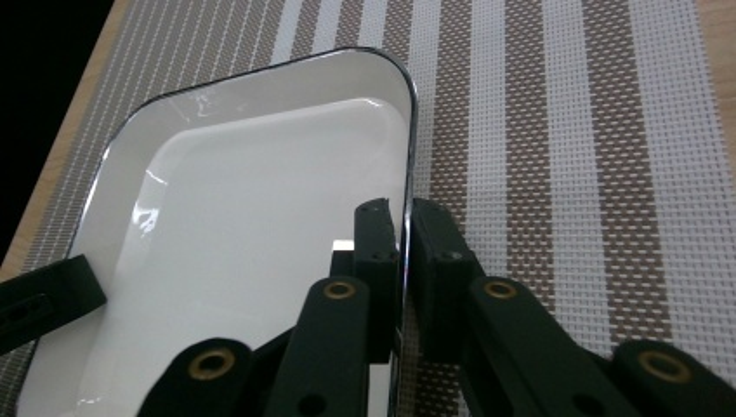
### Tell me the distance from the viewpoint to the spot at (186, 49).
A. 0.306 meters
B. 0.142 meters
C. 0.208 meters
C. 0.208 meters

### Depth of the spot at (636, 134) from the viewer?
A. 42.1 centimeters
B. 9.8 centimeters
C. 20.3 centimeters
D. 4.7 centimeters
B. 9.8 centimeters

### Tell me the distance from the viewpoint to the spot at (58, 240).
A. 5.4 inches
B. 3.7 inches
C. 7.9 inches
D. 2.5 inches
C. 7.9 inches

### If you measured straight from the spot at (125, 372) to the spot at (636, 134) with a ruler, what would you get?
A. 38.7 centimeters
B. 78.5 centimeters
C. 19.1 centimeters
C. 19.1 centimeters

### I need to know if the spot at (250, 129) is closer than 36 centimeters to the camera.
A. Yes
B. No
A. Yes

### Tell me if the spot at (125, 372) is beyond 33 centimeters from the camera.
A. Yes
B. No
B. No

